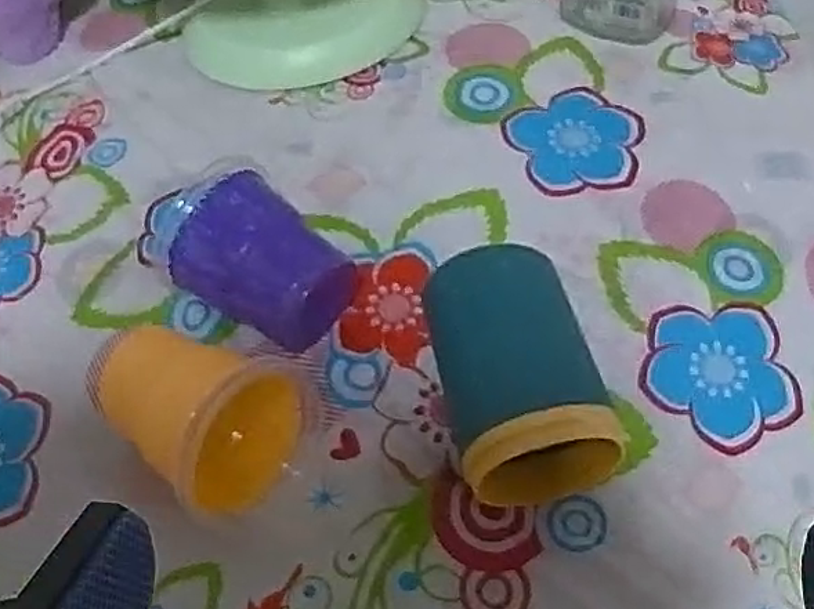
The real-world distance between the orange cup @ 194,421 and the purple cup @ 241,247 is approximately 97mm.
